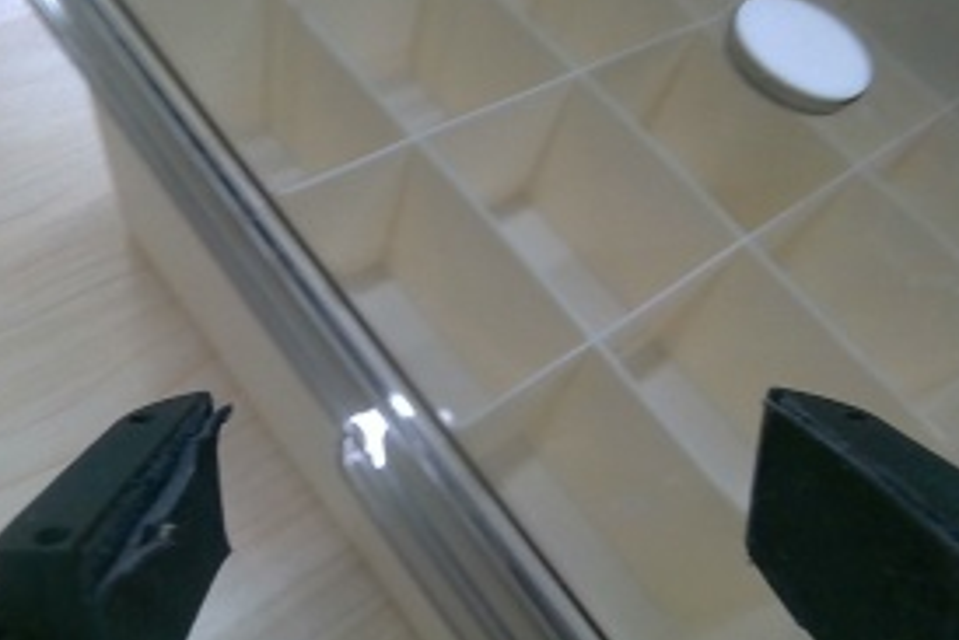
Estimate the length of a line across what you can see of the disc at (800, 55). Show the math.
True size ≈ 3.5 cm
Edge pixels: (734, 15), (863, 93)
Size in the image = sqrt((863 - 734)^2 + (93 - 15)^2) = 151 px
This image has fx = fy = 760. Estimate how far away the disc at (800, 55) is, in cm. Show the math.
Depth = focal length * true size / size in the image = 760 * 3.5 / 151 = 17.6 cm
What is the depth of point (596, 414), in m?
0.171
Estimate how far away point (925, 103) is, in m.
0.242
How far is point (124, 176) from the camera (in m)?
0.178
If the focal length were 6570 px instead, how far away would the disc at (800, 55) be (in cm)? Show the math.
Depth = focal length * true size / size in the image = 6570 * 3.5 / 151 = 152.3 cm
